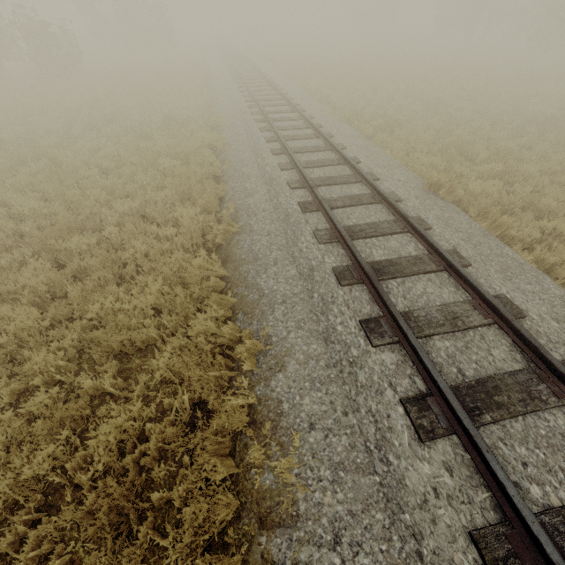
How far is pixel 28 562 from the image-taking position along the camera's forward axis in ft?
9.21

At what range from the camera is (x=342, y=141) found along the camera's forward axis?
1002cm

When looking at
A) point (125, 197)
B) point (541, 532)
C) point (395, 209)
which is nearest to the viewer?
point (541, 532)

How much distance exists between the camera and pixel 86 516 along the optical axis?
306 centimetres

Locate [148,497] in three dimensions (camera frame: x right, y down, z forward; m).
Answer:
(-1.56, 2.50, 3.29)

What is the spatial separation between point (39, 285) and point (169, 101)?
14.4m

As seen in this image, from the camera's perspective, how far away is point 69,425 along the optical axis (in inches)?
151

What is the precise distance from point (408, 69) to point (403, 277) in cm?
2605

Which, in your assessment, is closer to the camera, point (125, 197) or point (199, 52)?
point (125, 197)

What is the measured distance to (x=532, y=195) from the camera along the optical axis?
7223 mm

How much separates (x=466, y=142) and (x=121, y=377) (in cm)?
1219

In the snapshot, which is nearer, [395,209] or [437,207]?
[395,209]

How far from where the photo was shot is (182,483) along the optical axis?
3221 millimetres

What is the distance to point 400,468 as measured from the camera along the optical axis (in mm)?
2934

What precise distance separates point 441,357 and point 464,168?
26.5 ft

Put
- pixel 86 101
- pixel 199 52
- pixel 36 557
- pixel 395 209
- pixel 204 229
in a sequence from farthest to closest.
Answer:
pixel 199 52 → pixel 86 101 → pixel 204 229 → pixel 395 209 → pixel 36 557

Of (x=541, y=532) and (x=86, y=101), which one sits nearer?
(x=541, y=532)

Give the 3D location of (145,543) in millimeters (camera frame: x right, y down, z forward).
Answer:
(-1429, 2716, 2941)

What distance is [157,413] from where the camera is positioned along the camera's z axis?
397cm

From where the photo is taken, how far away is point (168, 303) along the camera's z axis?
15.8ft
